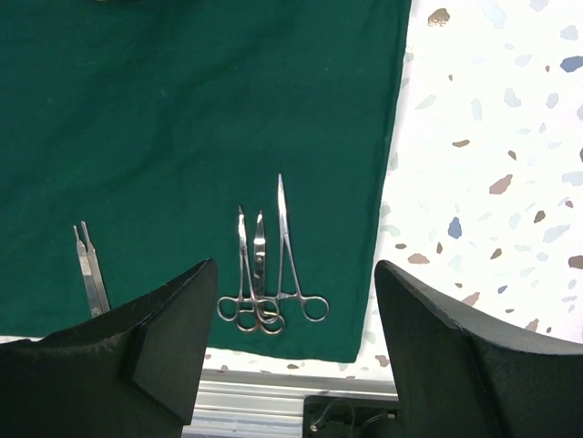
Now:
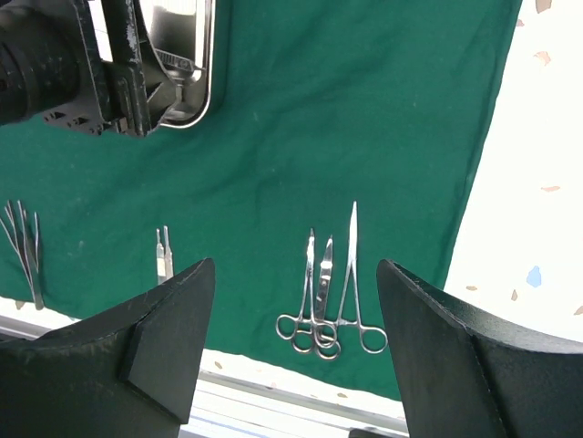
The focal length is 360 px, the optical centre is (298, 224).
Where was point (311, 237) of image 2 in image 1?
[241, 215]
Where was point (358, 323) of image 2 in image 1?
[298, 294]
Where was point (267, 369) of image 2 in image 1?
[215, 353]
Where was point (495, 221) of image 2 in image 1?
[415, 179]
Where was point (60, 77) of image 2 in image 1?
out of view
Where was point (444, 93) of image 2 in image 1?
[353, 55]
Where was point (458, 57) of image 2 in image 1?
[363, 17]
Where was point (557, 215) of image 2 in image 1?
[469, 168]
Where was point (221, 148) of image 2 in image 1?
[131, 130]
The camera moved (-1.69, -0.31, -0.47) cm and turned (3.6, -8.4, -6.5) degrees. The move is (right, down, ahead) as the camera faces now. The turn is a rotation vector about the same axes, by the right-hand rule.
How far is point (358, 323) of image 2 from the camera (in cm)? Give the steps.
In image 1: (298, 294)
Lens distortion: small
Without the rotation = (298, 294) rotated by (-3.6, 8.4, 6.5) degrees = (342, 321)
Parallax in x = 342 - 358 = -16 px
Pixels from centre = 342 - 298 = 44 px
Depth = (focal length * move right - pixels from centre * move ahead) / parallax = (360 * (-1.69) - 44 * (-0.47)) / (-16) = (-608.4 - (-20.68)) / (-16) = -587.72 / (-16) = 36.7 cm
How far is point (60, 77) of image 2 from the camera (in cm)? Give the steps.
In image 1: out of view, so can't triangulate
Depth by eye: about 20.9 cm
